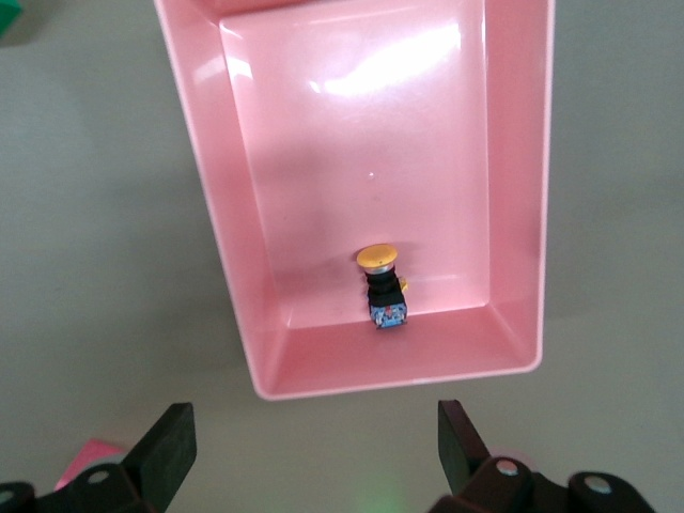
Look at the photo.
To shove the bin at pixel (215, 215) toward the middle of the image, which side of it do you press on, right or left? left
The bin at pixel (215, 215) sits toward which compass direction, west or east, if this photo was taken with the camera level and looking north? west
